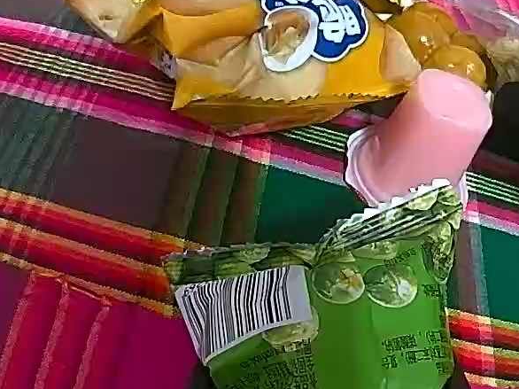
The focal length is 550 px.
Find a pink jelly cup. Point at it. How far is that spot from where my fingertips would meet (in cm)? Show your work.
Where the fingertips would meet: pixel (320, 362), depth ≈ 13.1 cm
Pink jelly cup: pixel (430, 139), depth ≈ 15.8 cm
Ahead = object depth − fingertip depth = 15.8 − 13.1 = 2.7 cm
Right of the fingertips ≈ 3.3 cm
Down from the fingertips ≈ -5.9 cm
Total distance = √(ahead² + right² + down²) = √(2.7² + 3.3² + (-5.9)²) = 7.3 cm
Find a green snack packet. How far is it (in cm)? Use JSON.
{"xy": [327, 351], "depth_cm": 9.4}
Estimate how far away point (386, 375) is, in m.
0.092
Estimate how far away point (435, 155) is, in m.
0.162
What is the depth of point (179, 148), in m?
0.169
